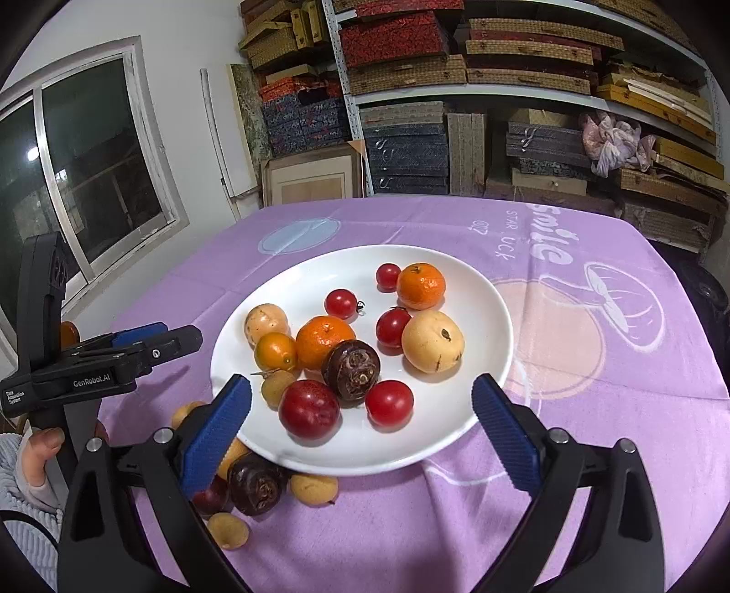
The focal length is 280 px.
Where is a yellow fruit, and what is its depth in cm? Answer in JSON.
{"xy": [432, 340], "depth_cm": 18.8}
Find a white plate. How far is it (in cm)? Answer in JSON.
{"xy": [358, 449], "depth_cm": 16.3}
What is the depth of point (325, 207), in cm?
62.8
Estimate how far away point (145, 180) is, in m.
1.023
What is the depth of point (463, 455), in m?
0.158
